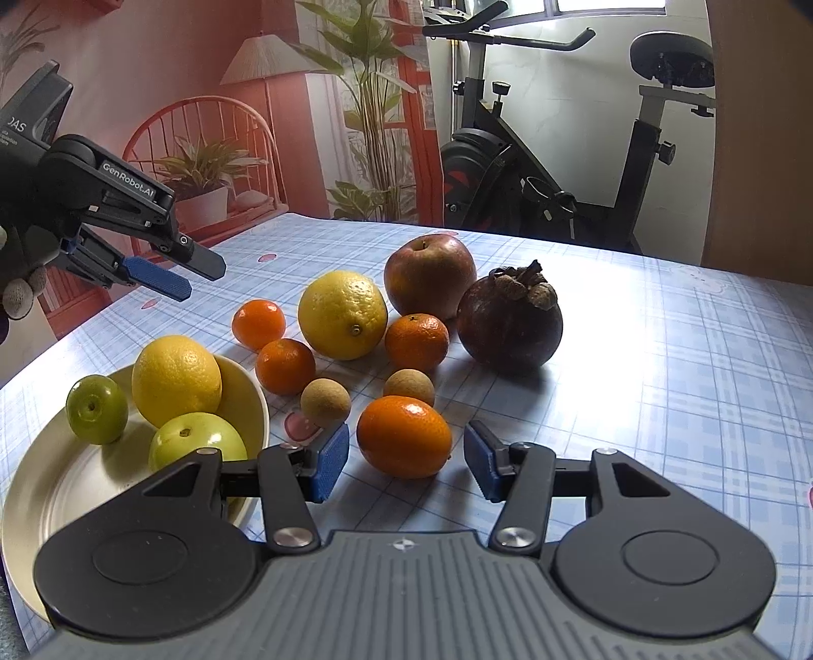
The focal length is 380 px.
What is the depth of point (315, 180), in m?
0.94
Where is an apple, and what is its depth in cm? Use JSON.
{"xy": [430, 276], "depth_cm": 23.7}
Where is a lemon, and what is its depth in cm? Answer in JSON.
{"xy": [175, 381], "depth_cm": 16.9}
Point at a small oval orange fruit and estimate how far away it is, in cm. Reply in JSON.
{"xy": [403, 436], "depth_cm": 13.1}
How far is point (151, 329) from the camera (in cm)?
32.8
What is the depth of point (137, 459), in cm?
17.6
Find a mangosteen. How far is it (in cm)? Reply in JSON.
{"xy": [508, 322], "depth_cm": 18.7}
